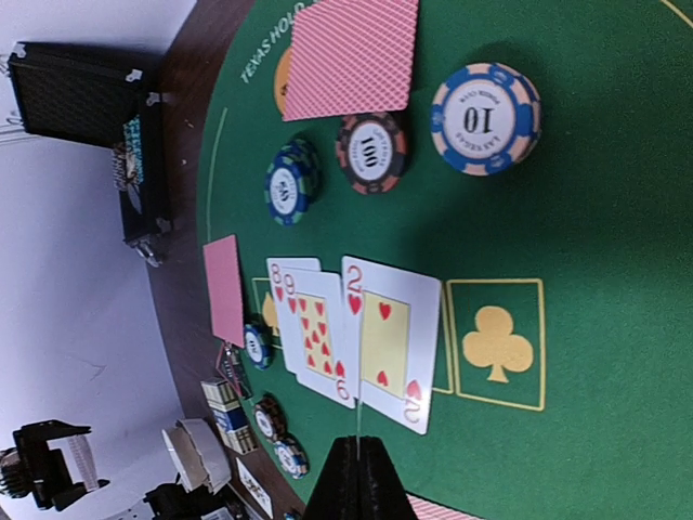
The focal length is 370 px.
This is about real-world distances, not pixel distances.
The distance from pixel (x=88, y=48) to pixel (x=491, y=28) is 21 inches.
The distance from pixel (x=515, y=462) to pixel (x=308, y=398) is 6 inches.
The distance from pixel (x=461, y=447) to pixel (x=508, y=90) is 6 inches.
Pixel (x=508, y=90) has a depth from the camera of 4 inches.
